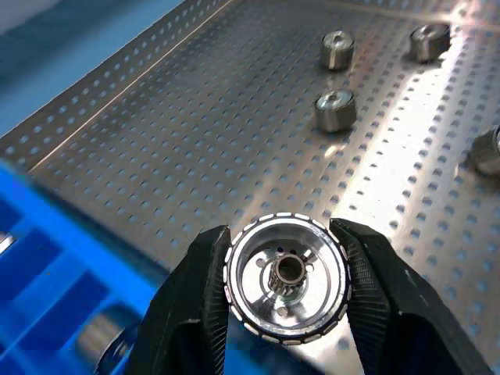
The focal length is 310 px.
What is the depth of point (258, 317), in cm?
8.5
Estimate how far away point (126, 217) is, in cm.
25.3
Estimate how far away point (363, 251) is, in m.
0.08
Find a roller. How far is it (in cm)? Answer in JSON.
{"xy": [287, 276], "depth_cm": 9.3}
